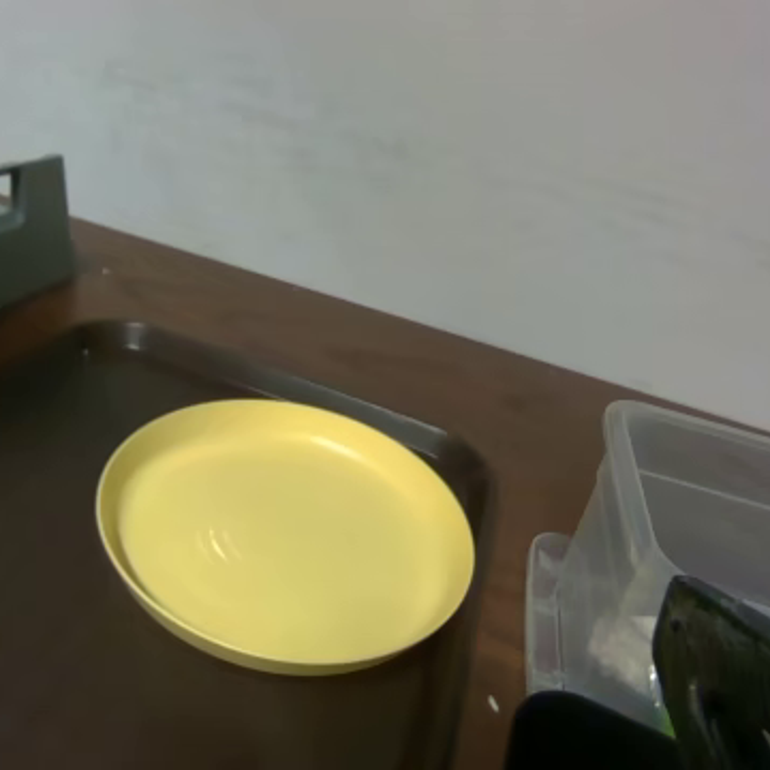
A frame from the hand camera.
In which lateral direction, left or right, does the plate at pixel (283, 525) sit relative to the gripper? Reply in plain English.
The plate? left.
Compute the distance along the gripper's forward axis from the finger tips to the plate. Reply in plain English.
222 mm along the approach axis.
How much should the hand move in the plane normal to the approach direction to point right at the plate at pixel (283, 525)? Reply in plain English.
It's 12 mm to the left and 144 mm down in the gripper's frame.
